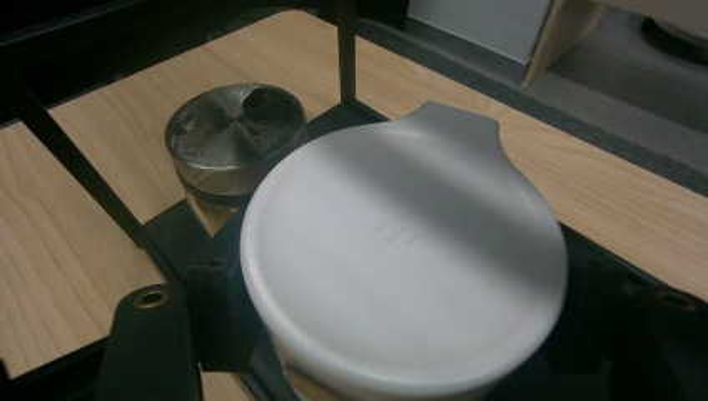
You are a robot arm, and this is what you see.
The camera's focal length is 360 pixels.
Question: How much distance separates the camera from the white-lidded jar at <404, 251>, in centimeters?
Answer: ~7.5 centimeters

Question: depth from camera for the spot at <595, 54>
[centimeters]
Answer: ~160.6 centimeters

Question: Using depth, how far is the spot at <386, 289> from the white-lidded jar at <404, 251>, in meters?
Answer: ~0.010 meters

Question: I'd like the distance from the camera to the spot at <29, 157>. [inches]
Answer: ~13.1 inches

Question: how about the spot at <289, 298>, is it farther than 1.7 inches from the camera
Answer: Yes

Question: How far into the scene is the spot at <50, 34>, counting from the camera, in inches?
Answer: ~6.3 inches

